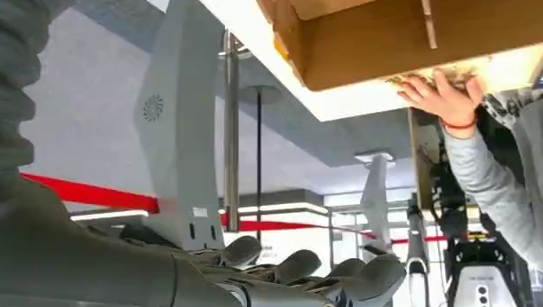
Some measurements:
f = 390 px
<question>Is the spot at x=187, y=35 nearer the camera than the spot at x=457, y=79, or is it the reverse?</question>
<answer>spot at x=457, y=79</answer>
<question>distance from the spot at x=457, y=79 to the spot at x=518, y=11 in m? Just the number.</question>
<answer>0.359</answer>
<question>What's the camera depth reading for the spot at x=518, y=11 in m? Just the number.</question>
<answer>0.241</answer>
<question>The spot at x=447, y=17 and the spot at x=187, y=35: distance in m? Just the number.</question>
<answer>1.177</answer>
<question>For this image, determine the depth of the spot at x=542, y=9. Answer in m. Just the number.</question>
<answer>0.235</answer>
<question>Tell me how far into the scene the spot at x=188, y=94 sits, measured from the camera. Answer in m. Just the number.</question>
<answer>1.297</answer>
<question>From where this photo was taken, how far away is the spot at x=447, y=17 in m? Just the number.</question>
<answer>0.262</answer>
